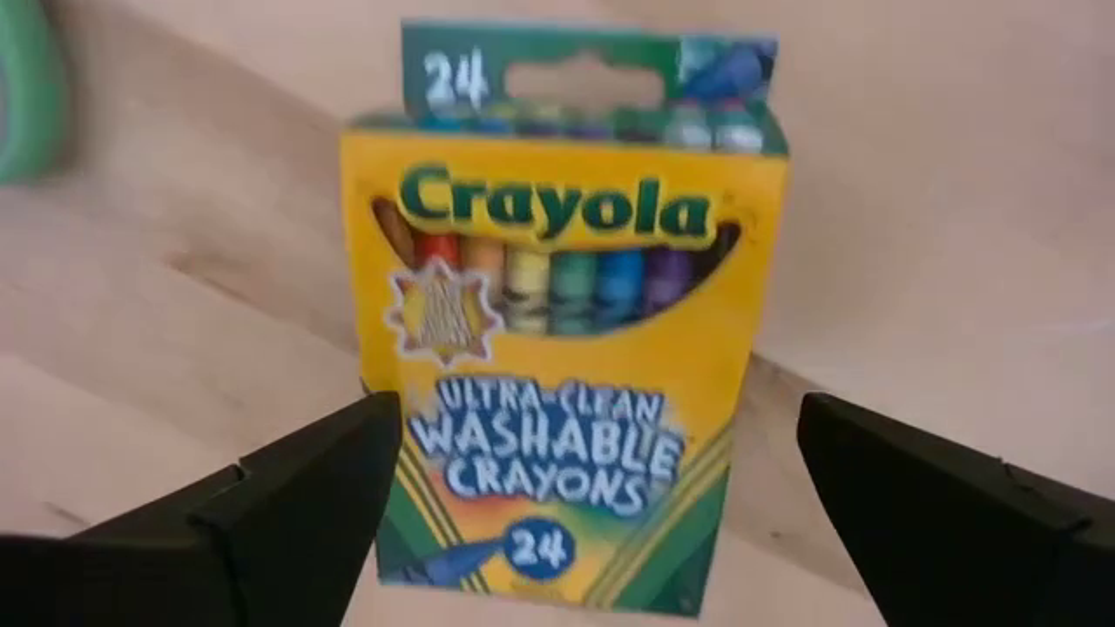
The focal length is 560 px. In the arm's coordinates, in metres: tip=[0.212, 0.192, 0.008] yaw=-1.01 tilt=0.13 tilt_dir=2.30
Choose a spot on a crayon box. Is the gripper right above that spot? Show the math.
Crayon box: pixel (568, 331)
Spot straight below the gripper: (620, 393)
Error right in the picture ≈ -0.010 m
Error up in the picture ≈ 0.014 m
Picture right, in the arm's axes = (cos(yaw), sin(yaw)) = (cos(-1.01), sin(-1.01)) = (0.532, -0.847)
Picture up, in the arm's axes = (-sin(yaw), cos(yaw)) = (0.847, 0.532)
Move = error right × picture right + error up × picture up = -0.010 × (0.532, -0.847) + 0.014 × (0.847, 0.532) = (0.007, 0.016) m
New position = tip + move = (0.212, 0.192) + (0.007, 0.016) = (0.219, 0.208) m
Distance to move = √(0.007² + 0.016²) = 0.017 m
Lined up (within 0.02 m)? 0.017 < 0.02, so yes
